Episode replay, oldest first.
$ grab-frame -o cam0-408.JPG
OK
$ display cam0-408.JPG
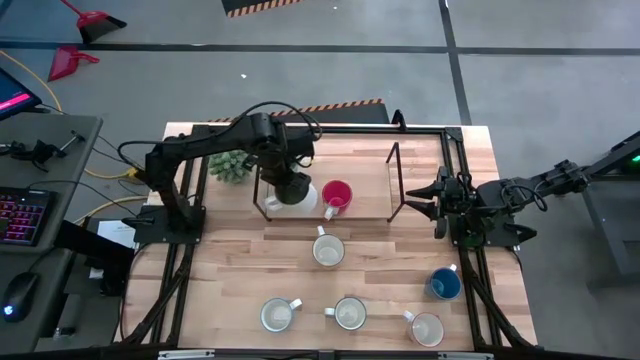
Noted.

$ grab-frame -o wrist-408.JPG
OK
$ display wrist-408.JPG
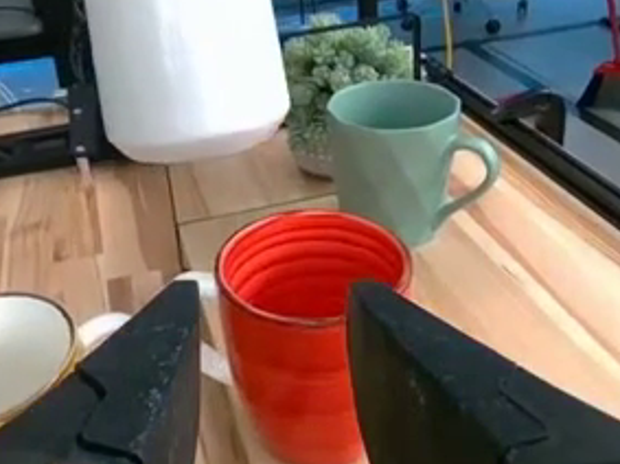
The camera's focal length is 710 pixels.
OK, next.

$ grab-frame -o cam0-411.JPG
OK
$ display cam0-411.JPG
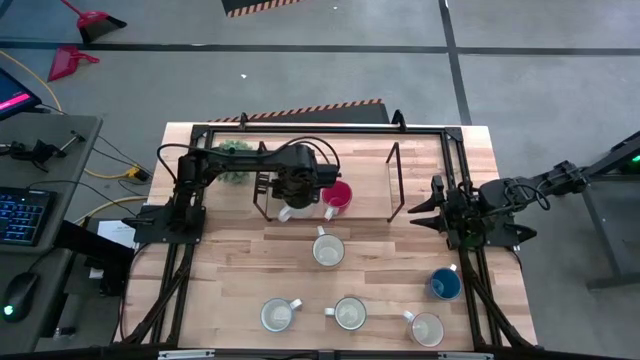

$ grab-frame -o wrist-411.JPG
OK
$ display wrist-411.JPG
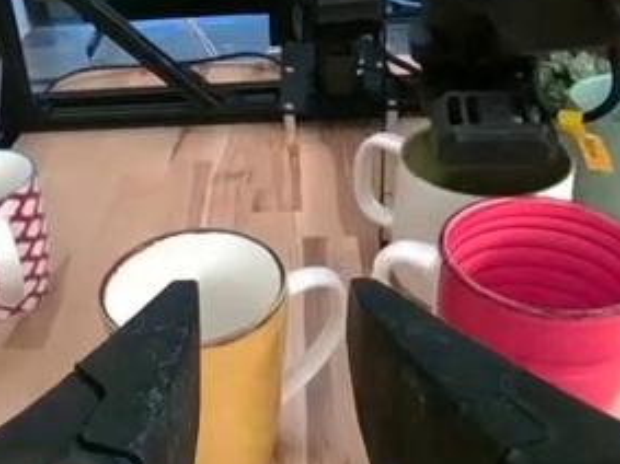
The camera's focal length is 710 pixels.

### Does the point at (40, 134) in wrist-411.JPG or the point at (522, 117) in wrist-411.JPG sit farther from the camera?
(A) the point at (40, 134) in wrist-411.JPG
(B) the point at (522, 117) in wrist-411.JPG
A

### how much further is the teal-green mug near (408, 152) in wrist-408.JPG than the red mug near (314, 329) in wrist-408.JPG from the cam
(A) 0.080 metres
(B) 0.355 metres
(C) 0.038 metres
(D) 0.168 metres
D

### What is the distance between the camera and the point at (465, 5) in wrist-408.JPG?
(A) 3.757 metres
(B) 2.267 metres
A

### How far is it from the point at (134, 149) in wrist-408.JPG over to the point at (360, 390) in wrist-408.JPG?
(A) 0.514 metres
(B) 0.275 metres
B

